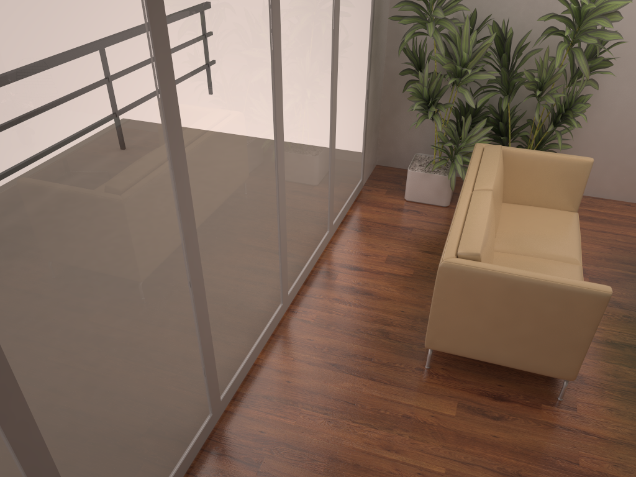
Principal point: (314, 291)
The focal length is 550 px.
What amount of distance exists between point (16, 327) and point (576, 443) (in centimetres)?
277

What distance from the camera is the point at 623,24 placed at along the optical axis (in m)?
4.42

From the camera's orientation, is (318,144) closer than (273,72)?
No

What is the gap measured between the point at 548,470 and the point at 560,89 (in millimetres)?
3511

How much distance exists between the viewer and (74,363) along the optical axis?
5.88 feet

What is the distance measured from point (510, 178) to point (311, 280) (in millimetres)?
1740

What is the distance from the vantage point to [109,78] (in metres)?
1.67

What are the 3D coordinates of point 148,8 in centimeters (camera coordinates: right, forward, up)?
(-53, 177, 91)

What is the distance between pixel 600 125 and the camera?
4901mm

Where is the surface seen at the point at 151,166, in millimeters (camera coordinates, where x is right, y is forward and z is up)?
(-586, 1973, 450)

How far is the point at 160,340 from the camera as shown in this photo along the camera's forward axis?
2288 mm

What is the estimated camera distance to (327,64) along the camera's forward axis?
3.60 meters

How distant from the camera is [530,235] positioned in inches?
153

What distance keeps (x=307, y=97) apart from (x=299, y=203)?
0.66m

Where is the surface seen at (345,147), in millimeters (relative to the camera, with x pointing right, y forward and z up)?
(252, 4447, 1170)

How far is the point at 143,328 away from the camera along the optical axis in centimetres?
215

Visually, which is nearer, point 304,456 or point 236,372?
point 304,456

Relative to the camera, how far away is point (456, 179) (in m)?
5.57

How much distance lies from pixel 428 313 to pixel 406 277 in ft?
1.45

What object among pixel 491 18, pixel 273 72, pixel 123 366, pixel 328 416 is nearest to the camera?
pixel 123 366

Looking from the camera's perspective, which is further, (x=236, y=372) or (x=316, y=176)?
(x=316, y=176)

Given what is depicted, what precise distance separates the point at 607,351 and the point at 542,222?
1035mm

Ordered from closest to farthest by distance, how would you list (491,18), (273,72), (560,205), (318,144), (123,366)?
(123,366) < (273,72) < (318,144) < (560,205) < (491,18)
